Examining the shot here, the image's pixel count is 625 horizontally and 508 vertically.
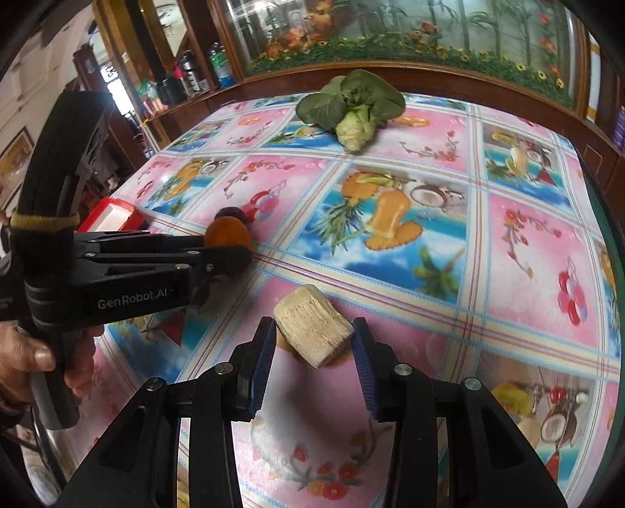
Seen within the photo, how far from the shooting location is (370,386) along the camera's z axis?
77 mm

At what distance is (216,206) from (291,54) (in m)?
1.163

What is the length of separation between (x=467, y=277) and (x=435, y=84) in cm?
99.8

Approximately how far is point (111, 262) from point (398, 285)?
0.163 m

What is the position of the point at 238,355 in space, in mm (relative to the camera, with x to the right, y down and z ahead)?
(-28, 37, 86)

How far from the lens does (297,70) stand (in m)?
0.890

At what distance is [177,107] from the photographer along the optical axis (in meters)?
1.169

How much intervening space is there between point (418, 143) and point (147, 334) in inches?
13.05

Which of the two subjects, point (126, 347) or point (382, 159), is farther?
point (382, 159)

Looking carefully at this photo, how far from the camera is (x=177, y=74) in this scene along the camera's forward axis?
1108mm

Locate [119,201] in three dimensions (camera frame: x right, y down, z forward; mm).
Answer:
(-287, -89, 269)

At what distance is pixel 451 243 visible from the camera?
0.149 m

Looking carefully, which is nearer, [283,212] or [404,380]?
[404,380]

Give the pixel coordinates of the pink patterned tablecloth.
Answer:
[539,274]

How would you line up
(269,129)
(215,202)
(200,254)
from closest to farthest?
(200,254) < (215,202) < (269,129)

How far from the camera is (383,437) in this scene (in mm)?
92

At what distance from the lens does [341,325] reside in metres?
0.108

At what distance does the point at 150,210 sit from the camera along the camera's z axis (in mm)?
278
